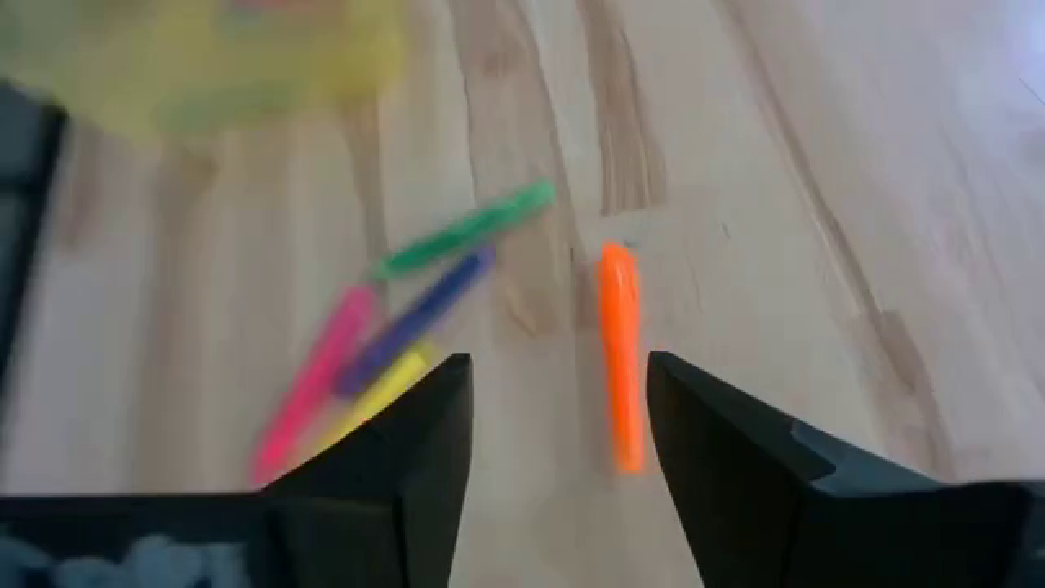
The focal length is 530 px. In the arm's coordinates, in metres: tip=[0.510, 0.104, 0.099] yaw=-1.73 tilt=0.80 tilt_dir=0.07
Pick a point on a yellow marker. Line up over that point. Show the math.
Yellow marker: pixel (412, 360)
Spot straight below the gripper: (607, 445)
Offset right in the picture ≈ -0.076 m
Offset up in the picture ≈ 0.035 m
Picture right, in the arm's axes = (cos(yaw), sin(yaw)) = (cos(-1.73), sin(-1.73)) = (-0.159, -0.987)
Picture up, in the arm's axes = (-sin(yaw), cos(yaw)) = (0.987, -0.159)
Move = offset right × picture right + offset up × picture up = -0.076 × (-0.159, -0.987) + 0.035 × (0.987, -0.159) = (0.047, 0.069) m
Goal = tip + move = (0.510, 0.104) + (0.047, 0.069) = (0.557, 0.173) m
Length of the move = √(0.047² + 0.069²) = 0.083 m
Lined up already (within 0.02 m)? 0.083 ≥ 0.02, so no
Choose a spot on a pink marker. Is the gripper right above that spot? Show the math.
Pink marker: pixel (338, 342)
Spot straight below the gripper: (607, 445)
Offset right in the picture ≈ -0.110 m
Offset up in the picture ≈ 0.044 m
Picture right, in the arm's axes = (cos(yaw), sin(yaw)) = (cos(-1.73), sin(-1.73)) = (-0.159, -0.987)
Picture up, in the arm's axes = (-sin(yaw), cos(yaw)) = (0.987, -0.159)
Move = offset right × picture right + offset up × picture up = -0.110 × (-0.159, -0.987) + 0.044 × (0.987, -0.159) = (0.061, 0.102) m
Goal = tip + move = (0.510, 0.104) + (0.061, 0.102) = (0.571, 0.206) m
Length of the move = √(0.061² + 0.102²) = 0.119 m
Lined up (within 0.02 m)? 0.119 ≥ 0.02, so no
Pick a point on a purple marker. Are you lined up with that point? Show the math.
Purple marker: pixel (430, 307)
Spot straight below the gripper: (607, 445)
Offset right in the picture ≈ -0.070 m
Offset up in the picture ≈ 0.058 m
Picture right, in the arm's axes = (cos(yaw), sin(yaw)) = (cos(-1.73), sin(-1.73)) = (-0.159, -0.987)
Picture up, in the arm's axes = (-sin(yaw), cos(yaw)) = (0.987, -0.159)
Move = offset right × picture right + offset up × picture up = -0.070 × (-0.159, -0.987) + 0.058 × (0.987, -0.159) = (0.068, 0.060) m
Goal = tip + move = (0.510, 0.104) + (0.068, 0.060) = (0.578, 0.164) m
Length of the move = √(0.068² + 0.060²) = 0.091 m
Lined up (within 0.02 m)? 0.091 ≥ 0.02, so no
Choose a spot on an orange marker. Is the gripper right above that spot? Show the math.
Orange marker: pixel (618, 268)
Spot straight below the gripper: (607, 445)
Offset right in the picture ≈ 0.009 m
Offset up in the picture ≈ 0.069 m
Picture right, in the arm's axes = (cos(yaw), sin(yaw)) = (cos(-1.73), sin(-1.73)) = (-0.159, -0.987)
Picture up, in the arm's axes = (-sin(yaw), cos(yaw)) = (0.987, -0.159)
Move = offset right × picture right + offset up × picture up = 0.009 × (-0.159, -0.987) + 0.069 × (0.987, -0.159) = (0.067, -0.020) m
Goal = tip + move = (0.510, 0.104) + (0.067, -0.020) = (0.577, 0.084) m
Length of the move = √(0.067² + (-0.020)²) = 0.070 m
Lined up (within 0.02 m)? 0.070 ≥ 0.02, so no
